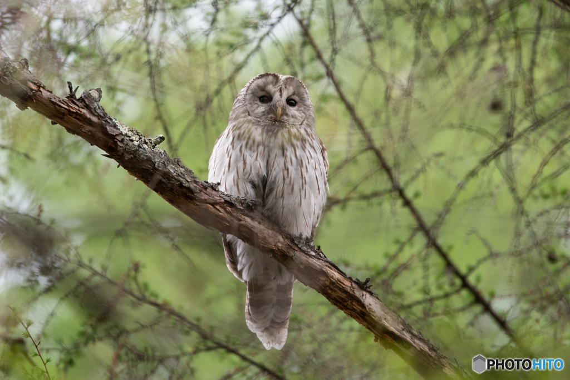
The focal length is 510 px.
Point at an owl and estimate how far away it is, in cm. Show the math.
Position in the image: (276, 182)
Endpoints: (267, 348), (274, 74)
Apparent span = sqrt((274 - 267)^2 + (348 - 74)^2) = 274 px
Physical span ≈ 50.0 cm
Distance from the camera = focal length * physical span / apparent span = 510 * 50.0 / 274 = 93.1 cm
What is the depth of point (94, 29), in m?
0.516
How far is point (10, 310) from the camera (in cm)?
43.4
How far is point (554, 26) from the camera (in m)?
0.695
